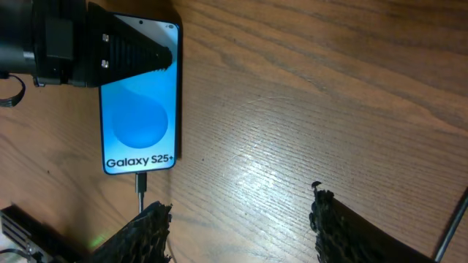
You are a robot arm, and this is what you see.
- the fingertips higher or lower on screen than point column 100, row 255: Higher.
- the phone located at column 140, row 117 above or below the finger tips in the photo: Above.
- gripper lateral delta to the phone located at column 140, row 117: Left 3.7 inches.
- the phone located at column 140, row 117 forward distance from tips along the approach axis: 6.0 inches.
